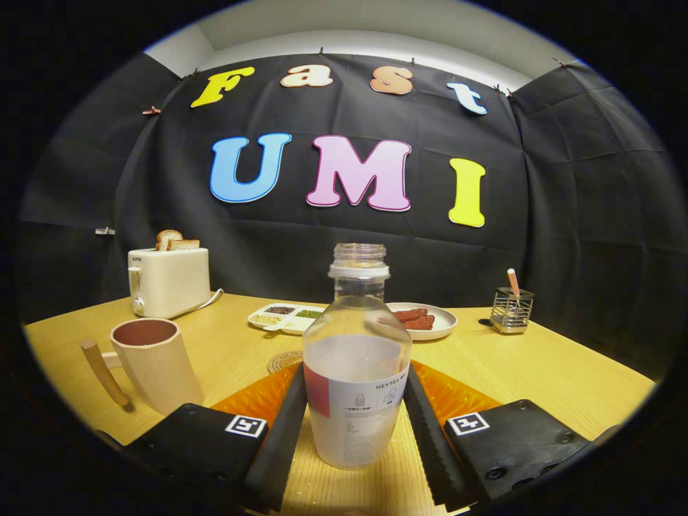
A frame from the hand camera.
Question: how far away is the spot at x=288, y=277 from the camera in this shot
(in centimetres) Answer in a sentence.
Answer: Relative to the camera, the spot at x=288, y=277 sits at a depth of 72.1 cm.

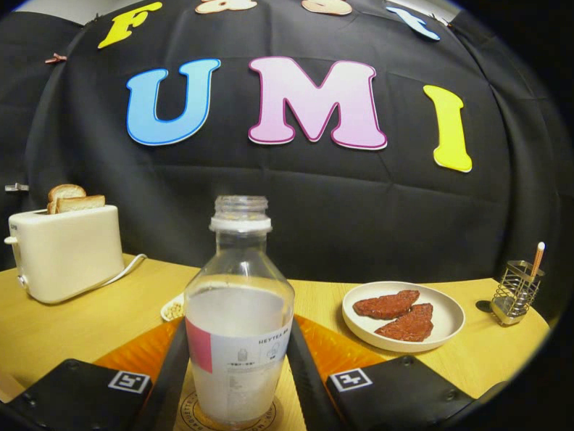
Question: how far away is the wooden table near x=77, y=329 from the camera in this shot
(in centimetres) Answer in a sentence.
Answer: Relative to the camera, the wooden table near x=77, y=329 sits at a depth of 17.1 cm.

